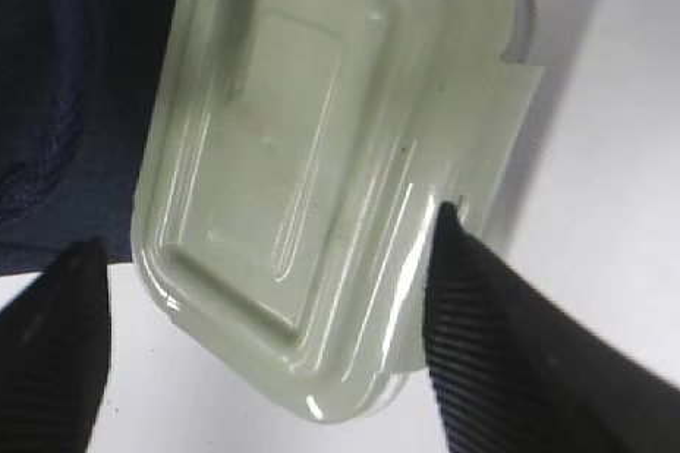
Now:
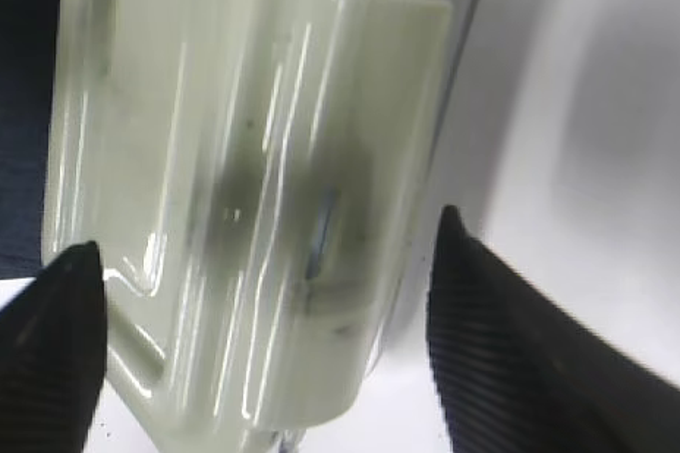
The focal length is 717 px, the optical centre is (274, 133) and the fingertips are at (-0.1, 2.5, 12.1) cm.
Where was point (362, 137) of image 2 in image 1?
[486, 161]
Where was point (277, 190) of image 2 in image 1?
[427, 200]
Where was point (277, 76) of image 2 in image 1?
[430, 116]
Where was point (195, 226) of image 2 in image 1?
[338, 225]
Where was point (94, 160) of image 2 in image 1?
[213, 169]
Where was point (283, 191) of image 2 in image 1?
[434, 200]
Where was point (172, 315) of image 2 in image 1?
[306, 294]
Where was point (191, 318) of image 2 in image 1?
[330, 296]
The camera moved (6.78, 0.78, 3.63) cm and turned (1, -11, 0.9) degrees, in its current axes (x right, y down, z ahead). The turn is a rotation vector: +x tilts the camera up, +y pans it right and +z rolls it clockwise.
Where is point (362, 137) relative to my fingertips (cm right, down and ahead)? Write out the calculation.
Match in image 1: (486, 161)
Lens distortion: small
Corrected for the turn = (486, 161) rotated by (-1, 11, -0.9) degrees = (648, 172)
Shift in x = 648 − 362 = 286 px
Pixels from centre = 648 − 274 = 374 px
Depth = (focal length × move right − pixels from centre × move ahead) / shift = (717 × 6.78 − 374 × 3.63) / 286 = (4861.26 − 1357.62) / 286 = 3503.64 / 286 = 12.3 cm
Right of the camera = (x − centre x) × depth / focal length = (362 − 274) × 12.3 / 717 = 1.5 cm
Down from the camera = (y − centre y) × depth / focal length = (137 − 133) × 12.3 / 717 = 0.1 cm
Offset = (right, down, depth) − fingertips = (1.5, 0.1, 12.3) − (-0.1, 2.5, 12.1) = (1.6, -2.4, 0.2) cm
Between the fingers? no
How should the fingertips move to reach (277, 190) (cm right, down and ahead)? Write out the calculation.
Match in image 1: (427, 200)
Lens distortion: small
Corrected for the turn = (427, 200) rotated by (-1, 11, -0.9) degrees = (581, 214)
Shift in x = 581 − 277 = 304 px
Pixels from centre = 581 − 274 = 307 px
Depth = (focal length × move right − pixels from centre × move ahead) / shift = (717 × 6.78 − 307 × 3.63) / 304 = (4861.26 − 1114.41) / 304 = 3746.85 / 304 = 12.3 cm
Right of the camera = (x − centre x) × depth / focal length = (277 − 274) × 12.3 / 717 = 0.1 cm
Down from the camera = (y − centre y) × depth / focal length = (190 − 133) × 12.3 / 717 = 1.0 cm
Offset = (right, down, depth) − fingertips = (0.1, 1.0, 12.3) − (-0.1, 2.5, 12.1) = (0.2, -1.5, 0.2) cm
Between the fingers? maybe
